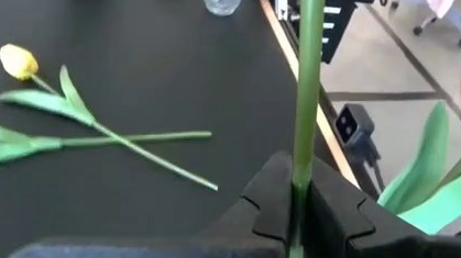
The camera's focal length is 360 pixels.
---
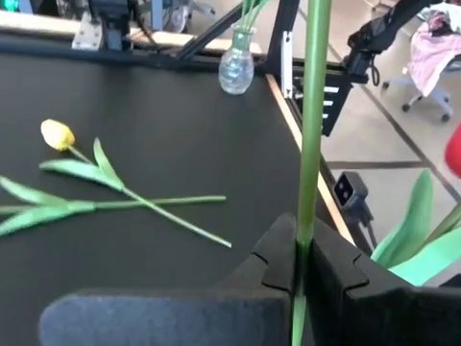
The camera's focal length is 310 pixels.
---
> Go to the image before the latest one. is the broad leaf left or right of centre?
left
